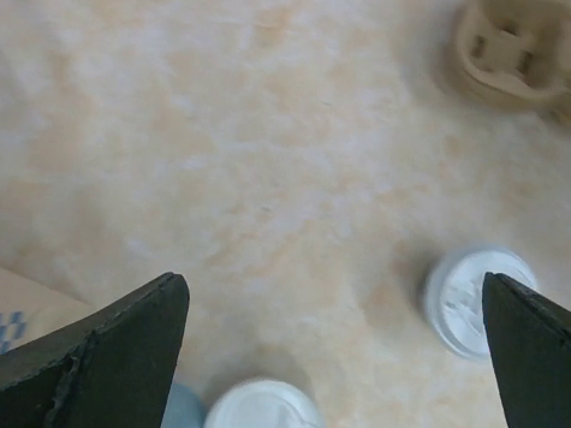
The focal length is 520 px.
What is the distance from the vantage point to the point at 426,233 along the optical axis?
48.1cm

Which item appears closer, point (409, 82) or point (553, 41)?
point (553, 41)

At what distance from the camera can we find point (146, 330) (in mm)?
120

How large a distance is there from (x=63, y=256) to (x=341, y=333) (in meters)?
0.26

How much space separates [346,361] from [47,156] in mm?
325

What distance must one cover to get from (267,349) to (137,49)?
0.986ft

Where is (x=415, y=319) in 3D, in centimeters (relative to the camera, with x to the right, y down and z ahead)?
(12.1, 9.7, 47.1)

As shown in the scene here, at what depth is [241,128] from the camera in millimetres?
490

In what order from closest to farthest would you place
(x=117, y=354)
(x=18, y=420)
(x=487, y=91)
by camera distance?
1. (x=18, y=420)
2. (x=117, y=354)
3. (x=487, y=91)

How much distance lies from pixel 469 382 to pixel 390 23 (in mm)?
353

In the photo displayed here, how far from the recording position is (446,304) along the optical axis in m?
0.37

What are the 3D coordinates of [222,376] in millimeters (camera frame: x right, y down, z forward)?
(-54, 144, 463)

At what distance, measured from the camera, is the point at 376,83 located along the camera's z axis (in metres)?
0.50

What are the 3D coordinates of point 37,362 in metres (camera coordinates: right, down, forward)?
(-0.040, 0.024, 0.088)

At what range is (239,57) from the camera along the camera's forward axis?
498 millimetres

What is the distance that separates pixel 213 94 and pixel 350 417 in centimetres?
32.2

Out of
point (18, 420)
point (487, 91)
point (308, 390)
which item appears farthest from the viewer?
point (308, 390)

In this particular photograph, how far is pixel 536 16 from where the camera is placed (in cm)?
44.3

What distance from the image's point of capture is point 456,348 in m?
0.38

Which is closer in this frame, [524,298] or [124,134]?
[524,298]

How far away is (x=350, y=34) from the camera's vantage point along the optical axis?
503 mm

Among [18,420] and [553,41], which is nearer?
[18,420]

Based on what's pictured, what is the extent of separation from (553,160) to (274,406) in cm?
35.2
